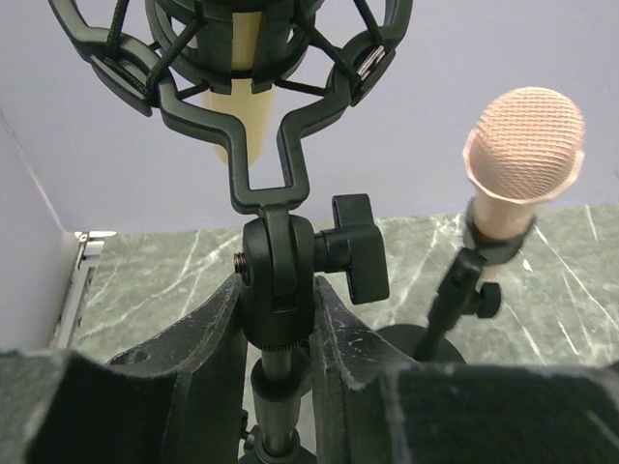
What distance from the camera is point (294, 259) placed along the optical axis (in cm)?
10.8

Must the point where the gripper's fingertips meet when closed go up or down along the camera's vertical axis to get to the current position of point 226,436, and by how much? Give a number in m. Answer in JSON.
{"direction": "down", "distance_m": 0.027}

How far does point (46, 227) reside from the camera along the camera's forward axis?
46.5 centimetres

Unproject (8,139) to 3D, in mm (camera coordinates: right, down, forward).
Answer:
(-299, -92, 404)

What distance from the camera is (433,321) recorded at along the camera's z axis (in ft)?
1.007

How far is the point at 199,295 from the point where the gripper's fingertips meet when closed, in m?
0.332

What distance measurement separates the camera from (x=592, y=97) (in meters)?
0.447

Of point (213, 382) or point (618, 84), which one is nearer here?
point (213, 382)

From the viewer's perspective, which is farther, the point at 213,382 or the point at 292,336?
the point at 292,336

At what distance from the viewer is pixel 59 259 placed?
48.2cm

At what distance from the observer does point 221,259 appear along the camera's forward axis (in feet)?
1.607

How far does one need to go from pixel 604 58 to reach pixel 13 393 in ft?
1.730

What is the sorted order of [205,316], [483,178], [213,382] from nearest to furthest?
[213,382] → [205,316] → [483,178]

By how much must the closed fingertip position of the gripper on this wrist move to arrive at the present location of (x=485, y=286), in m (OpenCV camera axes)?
(0.131, 0.019, 0.141)

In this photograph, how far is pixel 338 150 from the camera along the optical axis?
46.5cm

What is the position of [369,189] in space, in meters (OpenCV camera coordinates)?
(0.073, -0.051, 0.510)

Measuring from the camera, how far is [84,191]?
0.472 metres

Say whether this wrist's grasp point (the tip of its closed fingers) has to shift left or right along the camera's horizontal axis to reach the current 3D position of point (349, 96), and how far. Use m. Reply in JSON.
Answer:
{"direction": "right", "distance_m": 0.021}

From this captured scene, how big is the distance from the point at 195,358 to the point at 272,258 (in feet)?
0.116

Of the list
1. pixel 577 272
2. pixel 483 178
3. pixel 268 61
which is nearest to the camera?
pixel 268 61

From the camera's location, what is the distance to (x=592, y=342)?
0.431 metres

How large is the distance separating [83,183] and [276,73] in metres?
0.414

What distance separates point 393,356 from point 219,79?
9.0cm

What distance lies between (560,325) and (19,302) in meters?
0.553

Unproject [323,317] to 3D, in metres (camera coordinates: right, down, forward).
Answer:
(0.003, 0.021, 0.103)

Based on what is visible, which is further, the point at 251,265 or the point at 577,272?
the point at 577,272

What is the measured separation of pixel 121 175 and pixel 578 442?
0.492 meters
